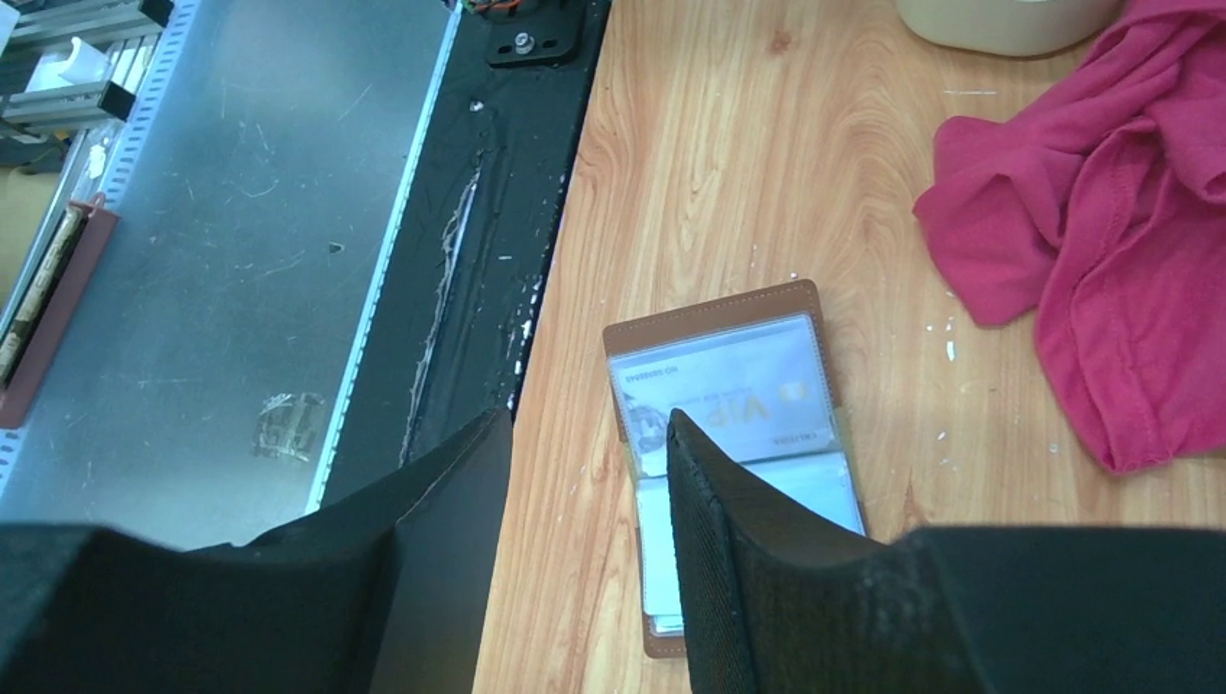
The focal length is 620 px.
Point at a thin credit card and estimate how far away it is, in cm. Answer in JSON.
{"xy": [738, 376], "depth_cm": 27.6}
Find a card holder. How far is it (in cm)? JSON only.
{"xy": [759, 314], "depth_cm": 27.2}
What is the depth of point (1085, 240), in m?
0.239
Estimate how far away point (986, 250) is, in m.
0.256
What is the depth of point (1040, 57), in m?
0.295
